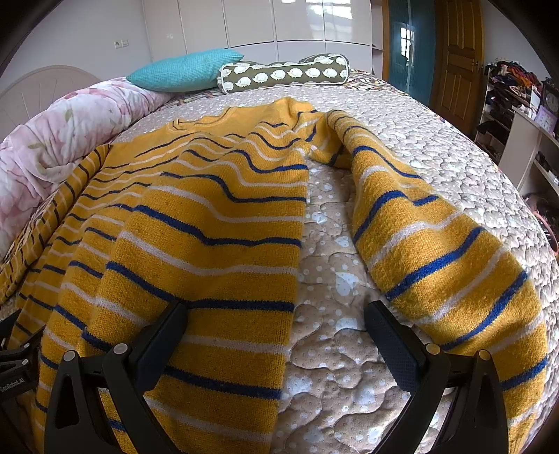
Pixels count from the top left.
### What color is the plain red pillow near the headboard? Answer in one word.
Teal

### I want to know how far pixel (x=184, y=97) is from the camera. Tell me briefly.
Maybe 0.689 metres.

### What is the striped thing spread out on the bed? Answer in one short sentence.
It is a long-sleeved shirt or sweater.

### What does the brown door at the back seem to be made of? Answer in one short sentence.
It seems to be made of wood.

